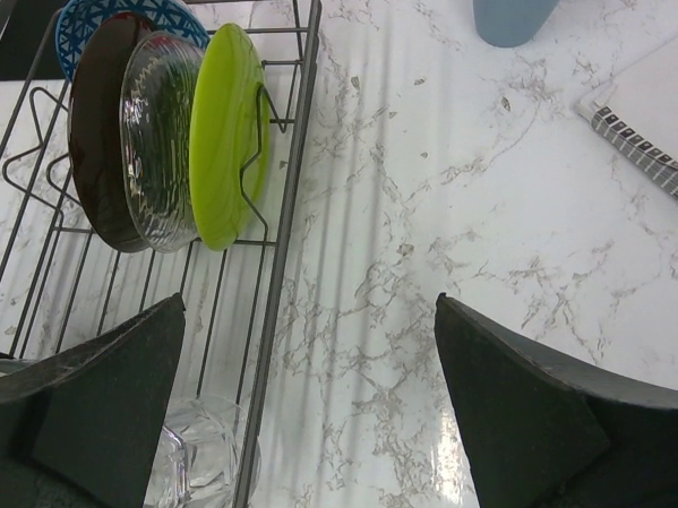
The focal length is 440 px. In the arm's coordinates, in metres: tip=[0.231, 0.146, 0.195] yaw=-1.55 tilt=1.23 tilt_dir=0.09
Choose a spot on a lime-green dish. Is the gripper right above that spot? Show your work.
Lime-green dish: pixel (223, 123)
Spot straight below the gripper: (359, 361)
Offset right in the picture: about -0.060 m
Offset up in the picture: about 0.119 m
Picture right, in the arm's axes = (cos(yaw), sin(yaw)) = (cos(-1.55), sin(-1.55)) = (0.021, -1.000)
Picture up, in the arm's axes = (-sin(yaw), cos(yaw)) = (1.000, 0.021)
Move = offset right * picture right + offset up * picture up = -0.060 * (0.021, -1.000) + 0.119 * (1.000, 0.021) = (0.118, 0.062) m
Goal = tip + move = (0.231, 0.146) + (0.118, 0.062) = (0.349, 0.208) m
Distance to move = sqrt(0.118^2 + 0.062^2) = 0.133 m
Lined up (within 0.02 m)? 0.133 >= 0.02, so no
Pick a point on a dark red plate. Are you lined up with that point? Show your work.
Dark red plate: pixel (93, 123)
Spot straight below the gripper: (359, 361)
Offset right in the picture: about -0.127 m
Offset up in the picture: about 0.115 m
Picture right, in the arm's axes = (cos(yaw), sin(yaw)) = (cos(-1.55), sin(-1.55)) = (0.021, -1.000)
Picture up, in the arm's axes = (-sin(yaw), cos(yaw)) = (1.000, 0.021)
Move = offset right * picture right + offset up * picture up = -0.127 * (0.021, -1.000) + 0.115 * (1.000, 0.021) = (0.112, 0.129) m
Goal = tip + move = (0.231, 0.146) + (0.112, 0.129) = (0.343, 0.275) m
Distance to move = sqrt(0.112^2 + 0.129^2) = 0.171 m
Lined up (within 0.02 m)? 0.171 >= 0.02, so no
